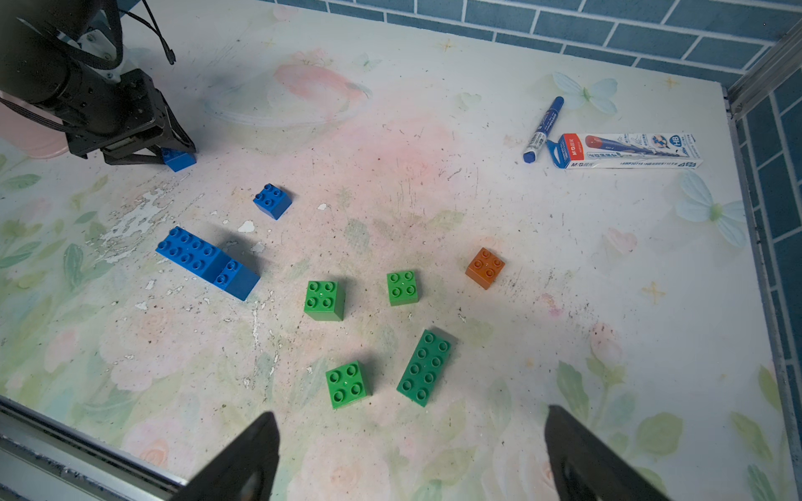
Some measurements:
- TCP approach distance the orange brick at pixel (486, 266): 221 millimetres
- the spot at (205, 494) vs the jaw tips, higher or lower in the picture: Lower
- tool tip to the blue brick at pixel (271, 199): 339 millimetres
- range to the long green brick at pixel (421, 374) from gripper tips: 193 millimetres
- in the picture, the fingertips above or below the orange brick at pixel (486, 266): Below
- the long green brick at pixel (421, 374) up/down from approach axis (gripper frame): 133 millimetres down
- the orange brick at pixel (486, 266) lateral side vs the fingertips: Right
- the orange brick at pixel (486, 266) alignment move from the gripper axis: 90 millimetres right; 64 millimetres down
